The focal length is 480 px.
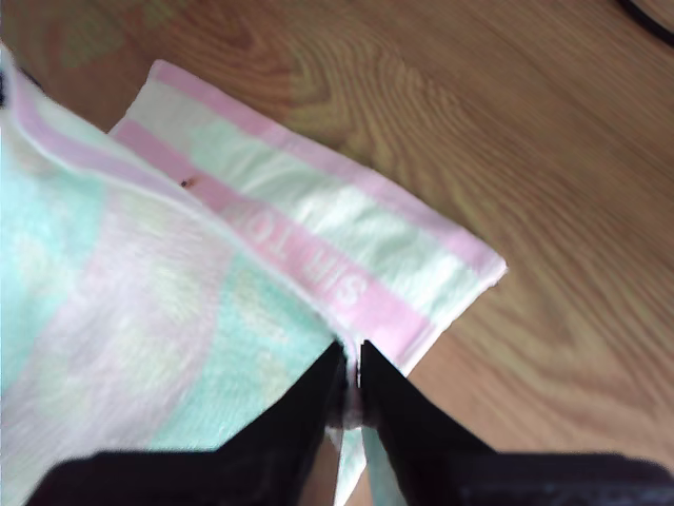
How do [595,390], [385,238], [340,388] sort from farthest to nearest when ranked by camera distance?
[385,238] → [595,390] → [340,388]

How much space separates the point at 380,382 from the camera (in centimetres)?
10.3

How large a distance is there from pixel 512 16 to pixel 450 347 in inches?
6.61

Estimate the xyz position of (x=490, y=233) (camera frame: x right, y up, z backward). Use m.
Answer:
(0.064, 0.010, -0.210)

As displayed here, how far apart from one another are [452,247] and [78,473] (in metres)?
0.178

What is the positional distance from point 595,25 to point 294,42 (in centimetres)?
15.3

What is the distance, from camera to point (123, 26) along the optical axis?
11.87 inches

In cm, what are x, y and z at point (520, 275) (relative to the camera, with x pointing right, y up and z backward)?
(7.4, -0.8, -20.1)

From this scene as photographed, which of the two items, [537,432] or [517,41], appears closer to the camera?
[537,432]

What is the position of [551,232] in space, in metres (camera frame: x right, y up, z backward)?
(0.088, 0.010, -0.204)

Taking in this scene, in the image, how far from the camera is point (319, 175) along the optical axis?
0.779ft

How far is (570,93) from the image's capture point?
0.221 metres

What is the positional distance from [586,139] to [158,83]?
231 mm

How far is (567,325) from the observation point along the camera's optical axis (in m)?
0.191

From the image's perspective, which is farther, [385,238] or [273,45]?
[273,45]

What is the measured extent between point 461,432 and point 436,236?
0.451 feet

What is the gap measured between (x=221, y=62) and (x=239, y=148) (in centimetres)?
5.9

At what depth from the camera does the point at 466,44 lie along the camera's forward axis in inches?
9.49

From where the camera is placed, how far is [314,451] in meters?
0.081

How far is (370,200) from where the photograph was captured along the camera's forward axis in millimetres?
225

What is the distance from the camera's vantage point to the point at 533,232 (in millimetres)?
205

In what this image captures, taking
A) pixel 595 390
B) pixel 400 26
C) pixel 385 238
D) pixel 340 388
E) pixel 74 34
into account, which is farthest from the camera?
pixel 74 34

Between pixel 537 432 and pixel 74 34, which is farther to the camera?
pixel 74 34
